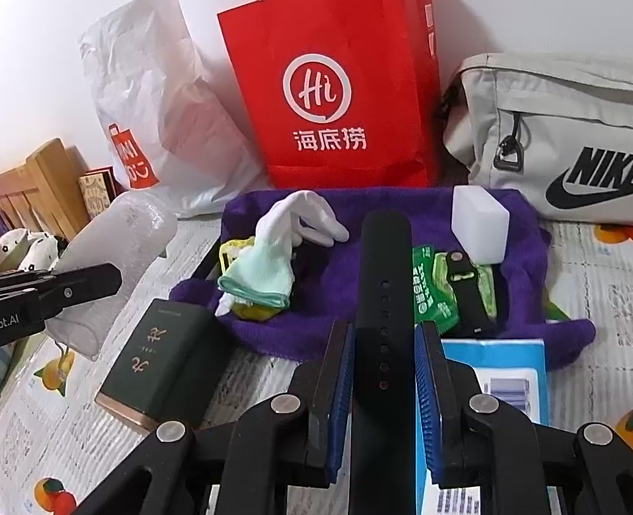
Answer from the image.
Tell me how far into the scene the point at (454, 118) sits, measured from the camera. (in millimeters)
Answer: approximately 400 millimeters
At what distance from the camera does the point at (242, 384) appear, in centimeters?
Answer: approximately 32.3 centimeters
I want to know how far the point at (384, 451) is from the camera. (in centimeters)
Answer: approximately 10.2 centimeters
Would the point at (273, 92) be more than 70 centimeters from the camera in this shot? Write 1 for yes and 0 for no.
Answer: 0
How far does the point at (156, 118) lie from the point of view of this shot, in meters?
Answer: approximately 0.417 meters
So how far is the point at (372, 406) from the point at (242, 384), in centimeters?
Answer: approximately 23.9 centimeters
